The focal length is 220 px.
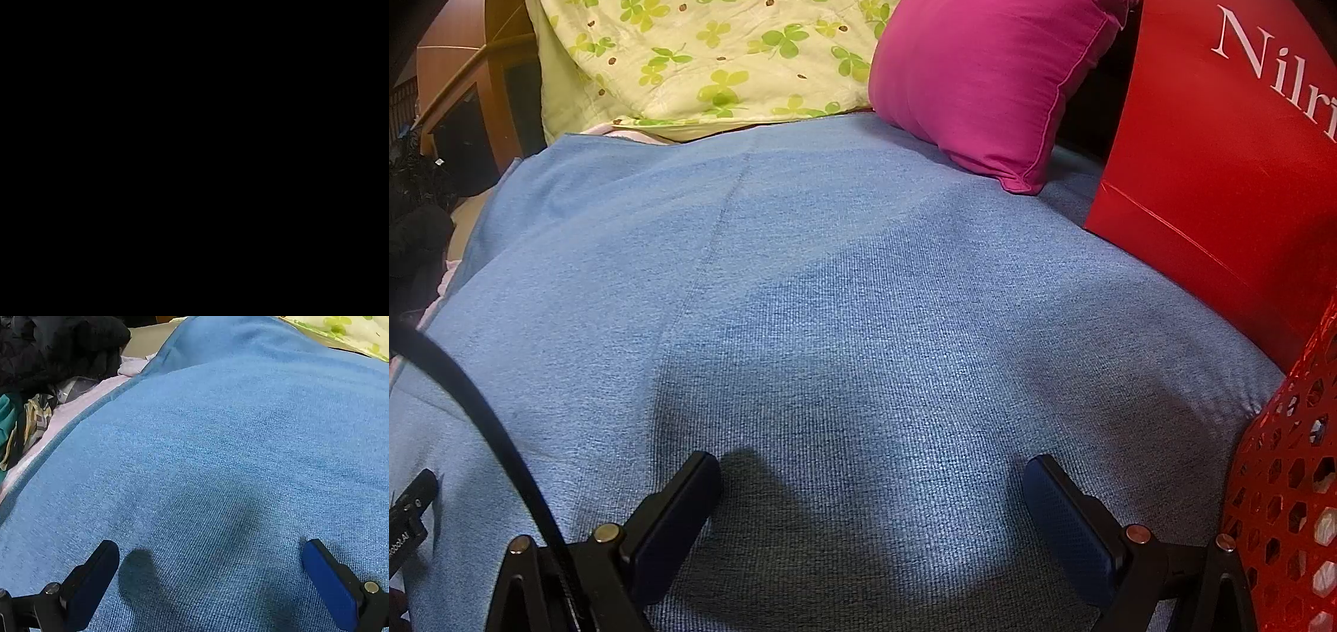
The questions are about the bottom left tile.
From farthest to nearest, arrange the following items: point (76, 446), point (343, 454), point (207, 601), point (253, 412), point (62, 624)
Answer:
point (76, 446) > point (253, 412) > point (343, 454) > point (207, 601) > point (62, 624)

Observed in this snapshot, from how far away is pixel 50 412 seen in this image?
13.47 inches

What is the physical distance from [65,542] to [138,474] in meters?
0.077

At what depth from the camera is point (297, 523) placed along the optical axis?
0.376 ft

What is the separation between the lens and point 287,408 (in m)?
0.203

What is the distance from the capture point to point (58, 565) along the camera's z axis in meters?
0.117

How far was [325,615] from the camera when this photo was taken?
0.237 ft

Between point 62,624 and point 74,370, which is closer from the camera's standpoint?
point 62,624

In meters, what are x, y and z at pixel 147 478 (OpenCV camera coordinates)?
(-0.036, 0.003, 0.162)

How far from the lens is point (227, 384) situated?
0.873 feet

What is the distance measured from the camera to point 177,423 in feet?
0.693

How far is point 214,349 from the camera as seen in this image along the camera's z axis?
0.393m

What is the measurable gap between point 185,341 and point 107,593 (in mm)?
474

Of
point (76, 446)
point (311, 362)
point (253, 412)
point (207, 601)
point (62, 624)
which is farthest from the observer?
point (311, 362)

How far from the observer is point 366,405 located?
18.6 centimetres

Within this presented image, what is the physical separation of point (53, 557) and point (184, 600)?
10.0cm

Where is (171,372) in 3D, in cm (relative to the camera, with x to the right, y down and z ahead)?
(-4.3, -18.1, 35.6)

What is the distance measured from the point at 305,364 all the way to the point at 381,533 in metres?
0.316

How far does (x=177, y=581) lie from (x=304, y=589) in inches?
2.55

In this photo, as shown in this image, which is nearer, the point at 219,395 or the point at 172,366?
the point at 219,395

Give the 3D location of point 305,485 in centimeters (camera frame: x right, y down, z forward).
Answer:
(7.5, 0.7, 13.3)

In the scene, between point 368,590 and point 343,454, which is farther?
point 343,454

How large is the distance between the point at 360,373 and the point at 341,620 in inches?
14.82
